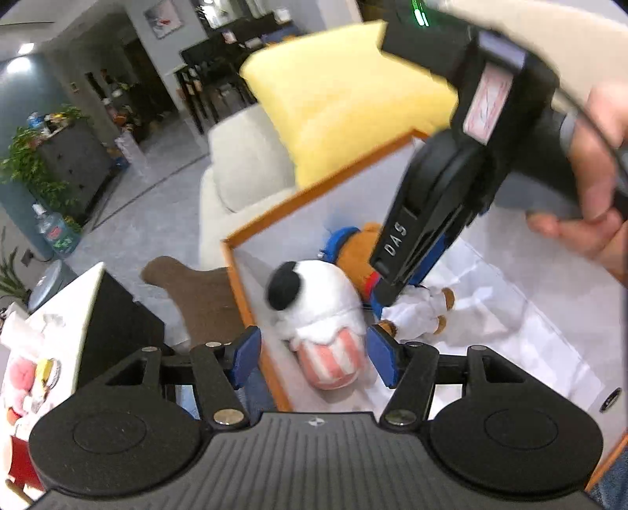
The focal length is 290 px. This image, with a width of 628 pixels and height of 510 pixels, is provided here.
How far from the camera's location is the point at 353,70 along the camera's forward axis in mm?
391

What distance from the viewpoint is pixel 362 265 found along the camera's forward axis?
0.717 feet

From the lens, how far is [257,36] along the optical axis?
1.665 metres

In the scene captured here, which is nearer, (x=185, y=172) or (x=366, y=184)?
(x=366, y=184)

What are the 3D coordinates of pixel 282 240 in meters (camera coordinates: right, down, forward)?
(-0.030, -0.019, 0.250)

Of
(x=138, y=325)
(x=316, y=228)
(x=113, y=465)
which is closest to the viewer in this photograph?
(x=113, y=465)

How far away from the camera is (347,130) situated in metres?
0.390

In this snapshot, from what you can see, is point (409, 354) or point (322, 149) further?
point (322, 149)

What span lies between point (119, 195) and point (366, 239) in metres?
2.603

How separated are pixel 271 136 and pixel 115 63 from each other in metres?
3.475

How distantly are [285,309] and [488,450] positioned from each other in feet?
0.560

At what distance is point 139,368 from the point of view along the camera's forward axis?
80mm

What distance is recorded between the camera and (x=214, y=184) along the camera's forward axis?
52.7 cm

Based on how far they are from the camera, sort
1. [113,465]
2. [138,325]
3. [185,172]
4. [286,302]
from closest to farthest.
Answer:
[113,465]
[286,302]
[138,325]
[185,172]

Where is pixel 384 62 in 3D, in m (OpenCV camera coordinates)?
(0.108, -0.324, 0.387)

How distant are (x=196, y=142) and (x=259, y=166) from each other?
1.957 m

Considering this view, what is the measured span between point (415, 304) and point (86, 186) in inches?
114.08

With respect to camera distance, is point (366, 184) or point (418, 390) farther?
point (366, 184)

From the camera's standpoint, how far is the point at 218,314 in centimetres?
30.4

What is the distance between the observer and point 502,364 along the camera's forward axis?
7.7 cm

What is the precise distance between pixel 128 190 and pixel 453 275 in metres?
2.558

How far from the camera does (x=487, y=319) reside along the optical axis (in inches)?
8.61

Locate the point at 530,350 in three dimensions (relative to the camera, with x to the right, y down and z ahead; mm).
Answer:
(174, 72, 187)
